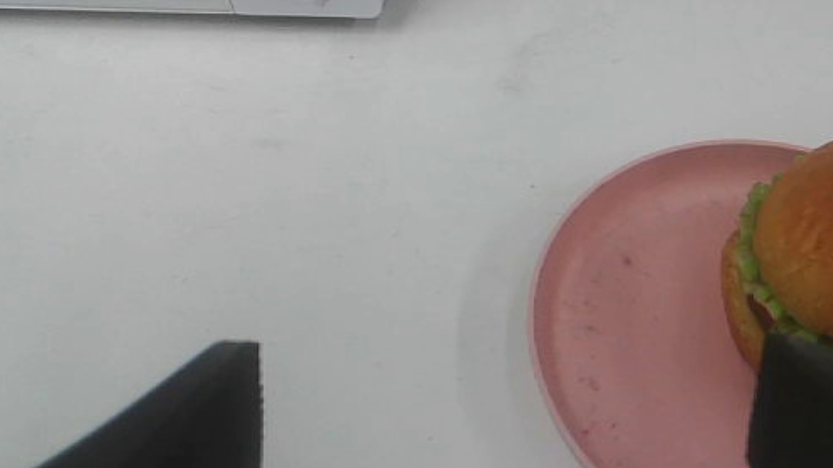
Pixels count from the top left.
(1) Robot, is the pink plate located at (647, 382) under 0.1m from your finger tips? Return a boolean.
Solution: False
